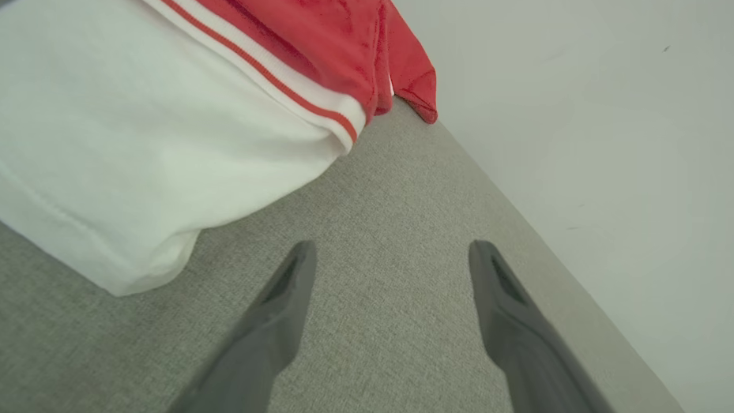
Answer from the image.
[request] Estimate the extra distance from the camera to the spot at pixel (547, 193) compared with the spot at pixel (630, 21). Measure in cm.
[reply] 15.4
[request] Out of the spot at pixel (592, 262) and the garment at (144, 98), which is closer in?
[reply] garment at (144, 98)
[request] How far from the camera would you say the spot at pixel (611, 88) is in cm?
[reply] 50.6
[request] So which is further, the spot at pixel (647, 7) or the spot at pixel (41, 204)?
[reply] spot at pixel (647, 7)
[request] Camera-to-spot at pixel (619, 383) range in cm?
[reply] 37.2
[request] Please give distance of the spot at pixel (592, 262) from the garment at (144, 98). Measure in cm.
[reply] 72.0
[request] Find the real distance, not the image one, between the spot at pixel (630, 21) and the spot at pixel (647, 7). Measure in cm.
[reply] 2.2
